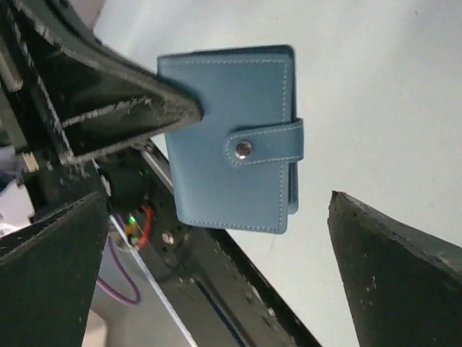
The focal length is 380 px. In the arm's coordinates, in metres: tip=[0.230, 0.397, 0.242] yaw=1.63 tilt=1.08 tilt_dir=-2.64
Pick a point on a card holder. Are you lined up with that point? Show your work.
Card holder: at (229, 121)
Where the gripper would land if lowered straight down: (382, 184)
Offset right in the picture ≈ -0.038 m
Offset up in the picture ≈ 0.040 m
Picture right, in the arm's axes = (cos(yaw), sin(yaw)) = (cos(1.63), sin(1.63)) = (-0.059, 0.998)
Picture up, in the arm's axes = (-sin(yaw), cos(yaw)) = (-0.998, -0.059)
Move = offset right · picture right + offset up · picture up = -0.038 · (-0.059, 0.998) + 0.040 · (-0.998, -0.059) = (-0.038, -0.040) m
New position = tip + move = (0.230, 0.397) + (-0.038, -0.040) = (0.192, 0.357) m
Length of the move = √((-0.038)² + (-0.040)²) = 0.055 m
Lined up (within 0.02 m)? 0.055 ≥ 0.02, so no
